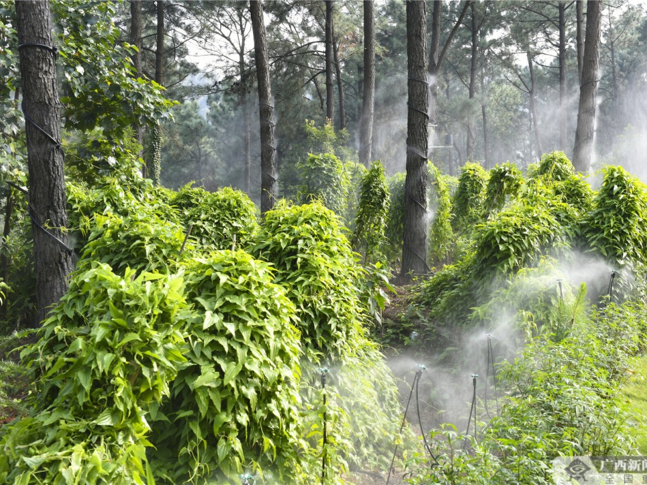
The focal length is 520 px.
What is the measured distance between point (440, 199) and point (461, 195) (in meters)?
0.34

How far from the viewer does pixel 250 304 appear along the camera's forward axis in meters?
2.25

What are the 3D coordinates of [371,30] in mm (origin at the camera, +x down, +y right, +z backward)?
(-4994, 1151, -12116)

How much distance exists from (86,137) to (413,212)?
4.05 m

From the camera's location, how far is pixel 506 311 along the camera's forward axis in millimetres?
4146

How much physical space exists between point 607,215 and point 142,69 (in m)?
15.3

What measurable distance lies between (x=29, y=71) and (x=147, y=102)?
185cm

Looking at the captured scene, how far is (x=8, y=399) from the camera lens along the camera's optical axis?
136 inches

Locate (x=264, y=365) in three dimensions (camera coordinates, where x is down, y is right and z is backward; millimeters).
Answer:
(512, -245, -2160)

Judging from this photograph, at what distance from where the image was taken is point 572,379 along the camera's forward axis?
2783mm

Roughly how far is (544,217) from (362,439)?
2.64 metres

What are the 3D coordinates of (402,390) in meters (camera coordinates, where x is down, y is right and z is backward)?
(1.34, 0.72, -4.61)

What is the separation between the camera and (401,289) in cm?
671

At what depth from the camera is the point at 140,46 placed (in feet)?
49.1

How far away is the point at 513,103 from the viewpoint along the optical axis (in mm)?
37203

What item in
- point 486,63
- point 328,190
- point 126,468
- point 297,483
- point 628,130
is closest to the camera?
point 126,468

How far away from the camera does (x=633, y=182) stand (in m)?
4.91

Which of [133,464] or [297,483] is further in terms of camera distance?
[297,483]

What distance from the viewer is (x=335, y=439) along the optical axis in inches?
104

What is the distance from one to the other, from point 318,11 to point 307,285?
18.5 m

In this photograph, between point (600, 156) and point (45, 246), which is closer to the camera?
point (45, 246)

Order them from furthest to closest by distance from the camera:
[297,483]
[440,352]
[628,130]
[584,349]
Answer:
[628,130] → [440,352] → [584,349] → [297,483]

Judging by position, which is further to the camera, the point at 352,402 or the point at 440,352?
the point at 440,352
